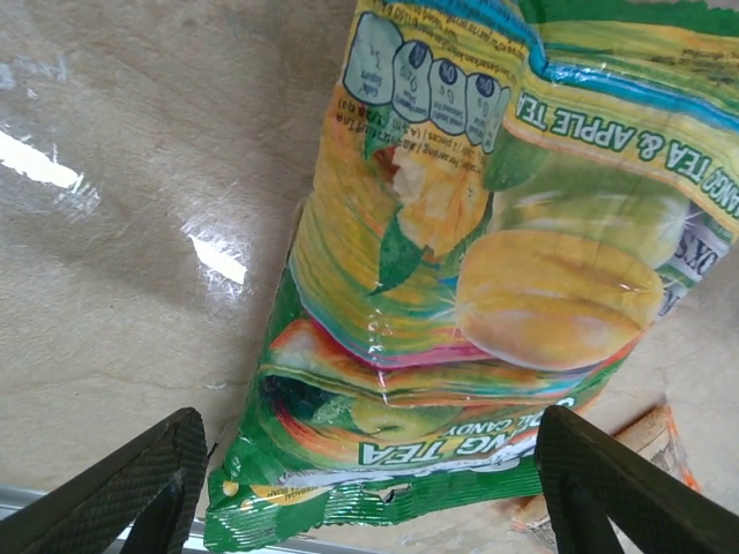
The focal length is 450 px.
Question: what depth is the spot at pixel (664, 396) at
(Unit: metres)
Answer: about 0.210 m

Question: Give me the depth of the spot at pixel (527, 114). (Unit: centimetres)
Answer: about 9.1 cm

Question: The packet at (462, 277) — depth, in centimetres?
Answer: about 9.1 cm

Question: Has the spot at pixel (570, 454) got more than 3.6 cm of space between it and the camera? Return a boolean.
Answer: true

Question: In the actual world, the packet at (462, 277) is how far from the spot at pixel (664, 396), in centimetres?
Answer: about 18.0 cm

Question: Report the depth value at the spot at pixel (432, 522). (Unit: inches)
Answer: about 8.2 in

